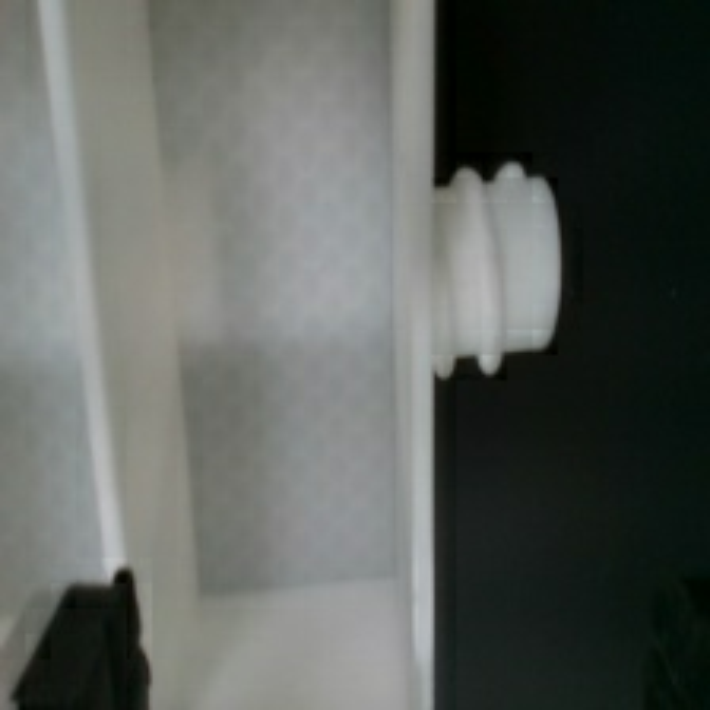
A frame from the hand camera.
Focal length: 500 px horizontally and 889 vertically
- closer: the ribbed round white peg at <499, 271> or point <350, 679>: The ribbed round white peg at <499, 271>.
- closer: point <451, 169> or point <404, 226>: Point <404, 226>.
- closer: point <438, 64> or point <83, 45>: Point <83, 45>.
